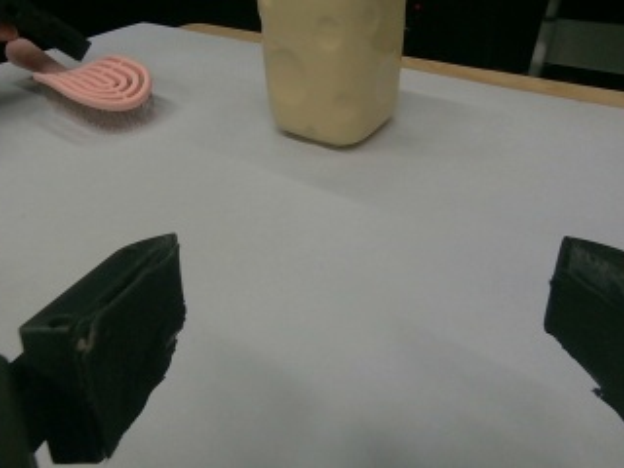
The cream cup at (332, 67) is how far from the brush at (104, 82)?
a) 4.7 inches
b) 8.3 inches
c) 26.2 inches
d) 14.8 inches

b) 8.3 inches

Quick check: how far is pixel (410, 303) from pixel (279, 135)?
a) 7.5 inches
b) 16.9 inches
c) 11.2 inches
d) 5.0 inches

a) 7.5 inches

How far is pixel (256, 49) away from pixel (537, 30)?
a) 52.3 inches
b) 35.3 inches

a) 52.3 inches

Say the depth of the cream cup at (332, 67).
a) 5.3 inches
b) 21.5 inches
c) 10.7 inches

c) 10.7 inches

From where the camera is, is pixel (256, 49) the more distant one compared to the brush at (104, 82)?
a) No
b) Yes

b) Yes

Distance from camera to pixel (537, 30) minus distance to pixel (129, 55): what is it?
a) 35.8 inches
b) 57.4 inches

a) 35.8 inches

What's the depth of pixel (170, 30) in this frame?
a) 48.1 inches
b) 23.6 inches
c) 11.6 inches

b) 23.6 inches

